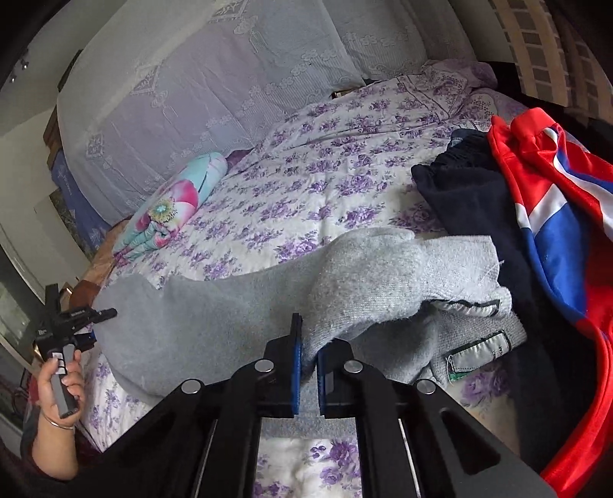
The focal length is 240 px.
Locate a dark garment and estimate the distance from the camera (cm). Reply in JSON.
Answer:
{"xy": [471, 207], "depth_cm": 18.4}

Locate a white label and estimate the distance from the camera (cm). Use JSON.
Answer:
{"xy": [479, 354], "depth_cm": 11.1}

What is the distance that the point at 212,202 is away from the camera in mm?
705

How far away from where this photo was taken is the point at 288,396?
6.4 centimetres

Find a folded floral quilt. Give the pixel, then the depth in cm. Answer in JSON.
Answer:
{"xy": [176, 203], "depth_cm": 60.0}

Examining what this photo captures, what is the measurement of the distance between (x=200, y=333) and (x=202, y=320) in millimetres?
21

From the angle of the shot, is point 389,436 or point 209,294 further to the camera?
point 209,294

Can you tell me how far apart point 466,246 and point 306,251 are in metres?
0.21

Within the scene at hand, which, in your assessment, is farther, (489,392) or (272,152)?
(272,152)

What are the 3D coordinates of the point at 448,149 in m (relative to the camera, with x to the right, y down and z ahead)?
(0.199, -0.158, 0.265)

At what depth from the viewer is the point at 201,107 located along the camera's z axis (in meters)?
0.69

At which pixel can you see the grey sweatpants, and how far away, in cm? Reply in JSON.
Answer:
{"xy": [238, 318], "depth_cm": 23.5}

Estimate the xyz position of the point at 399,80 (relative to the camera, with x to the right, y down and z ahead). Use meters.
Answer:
(0.274, -0.547, 0.518)

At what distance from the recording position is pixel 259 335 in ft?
0.67

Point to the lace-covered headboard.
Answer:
(192, 77)

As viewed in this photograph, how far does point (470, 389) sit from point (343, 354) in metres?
0.12

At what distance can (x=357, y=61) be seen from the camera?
20.36 inches

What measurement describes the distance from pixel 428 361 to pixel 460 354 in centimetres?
2.2

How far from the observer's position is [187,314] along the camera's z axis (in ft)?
0.95

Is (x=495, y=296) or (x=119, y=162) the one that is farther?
(x=119, y=162)

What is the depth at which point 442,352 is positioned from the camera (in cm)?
12.9

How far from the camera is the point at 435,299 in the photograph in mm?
105

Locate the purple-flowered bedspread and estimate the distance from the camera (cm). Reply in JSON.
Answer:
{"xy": [307, 184], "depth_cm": 47.9}
